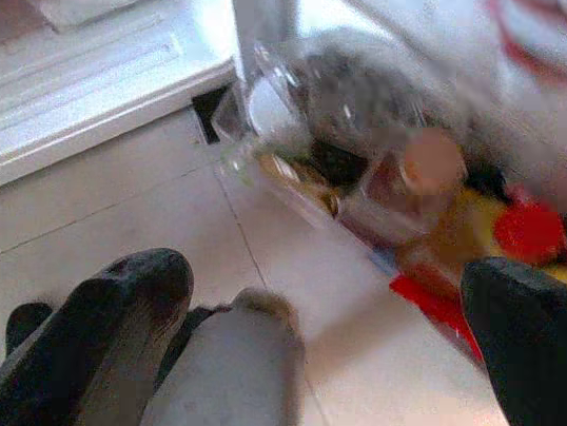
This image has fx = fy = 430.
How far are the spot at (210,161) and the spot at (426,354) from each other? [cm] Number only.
40.2

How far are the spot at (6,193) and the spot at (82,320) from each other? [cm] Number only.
65.6

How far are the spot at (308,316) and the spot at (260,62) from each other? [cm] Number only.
34.2

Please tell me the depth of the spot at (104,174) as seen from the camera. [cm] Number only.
61.4

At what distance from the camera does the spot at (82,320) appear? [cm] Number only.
6.5

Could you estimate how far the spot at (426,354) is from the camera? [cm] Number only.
56.5

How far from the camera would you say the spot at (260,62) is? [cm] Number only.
39.3

